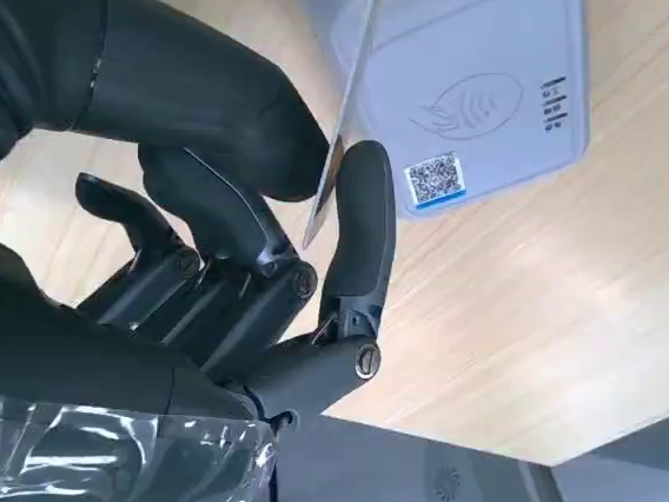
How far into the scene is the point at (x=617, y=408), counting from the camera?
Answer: The depth is 19 in.
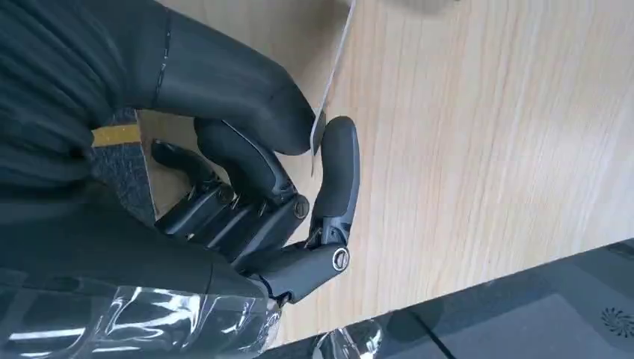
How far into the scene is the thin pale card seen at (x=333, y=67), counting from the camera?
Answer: The depth is 6 in.
